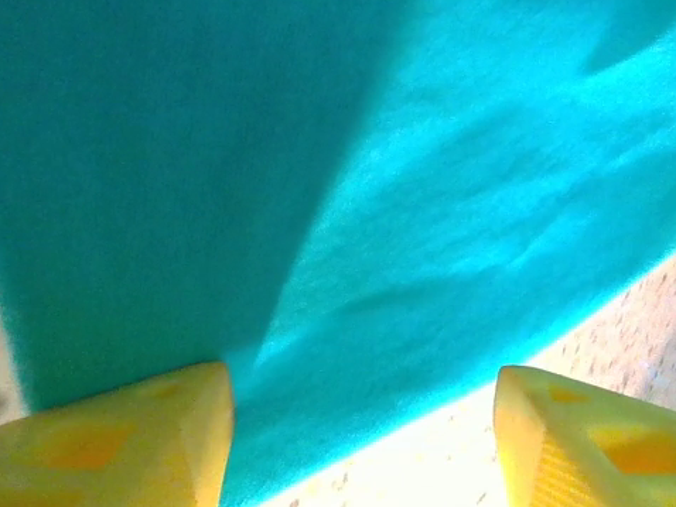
Operator question: how far should I jog the arm left/right and up/down to center on the teal cloth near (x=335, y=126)?
A. 0 cm to the left / 4 cm down
B. 0 cm to the left / 4 cm up
B

